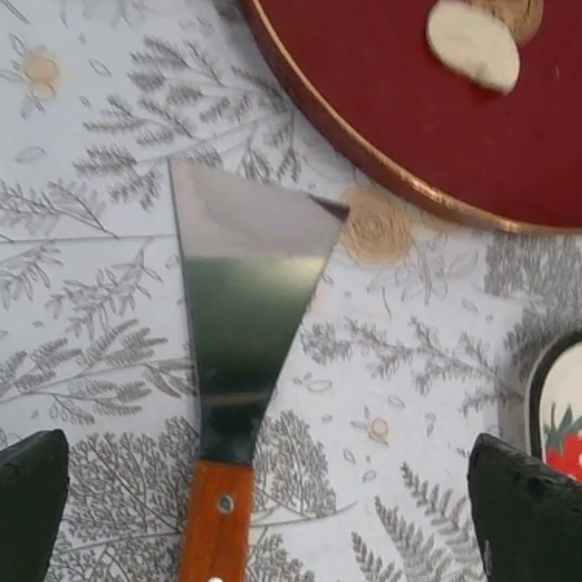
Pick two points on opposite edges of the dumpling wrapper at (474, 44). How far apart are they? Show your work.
Physical size ~ 5.4 cm
Edge pixels: (427, 20), (518, 66)
Size in the image = sqrt((518 - 427)**2 + (66 - 20)**2) = 102 px
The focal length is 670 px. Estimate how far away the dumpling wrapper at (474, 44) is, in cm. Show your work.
Depth = focal length * physical size / size in the image = 670 * 5.4 / 102 = 35.5 cm
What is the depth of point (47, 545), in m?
0.137
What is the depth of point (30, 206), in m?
0.262
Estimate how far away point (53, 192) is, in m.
0.266
